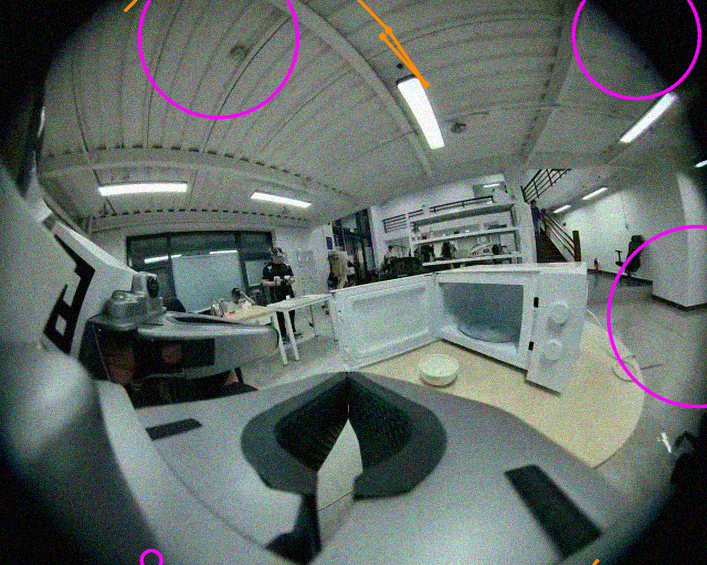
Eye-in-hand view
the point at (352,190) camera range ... 3.43 meters
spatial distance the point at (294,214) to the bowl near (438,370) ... 4.82 meters
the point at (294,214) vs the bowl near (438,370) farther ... the point at (294,214)
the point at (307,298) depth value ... 2.39 meters
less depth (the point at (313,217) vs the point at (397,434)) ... the point at (397,434)
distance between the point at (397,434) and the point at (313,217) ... 5.30 meters
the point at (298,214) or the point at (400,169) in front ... the point at (400,169)
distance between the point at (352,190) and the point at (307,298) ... 2.68 meters
